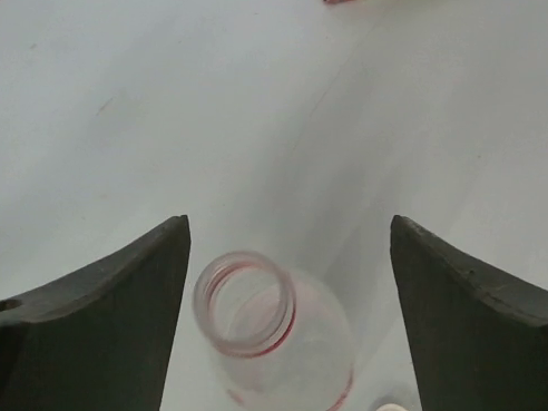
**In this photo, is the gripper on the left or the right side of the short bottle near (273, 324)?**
right

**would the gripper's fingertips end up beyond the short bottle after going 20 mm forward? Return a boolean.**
false

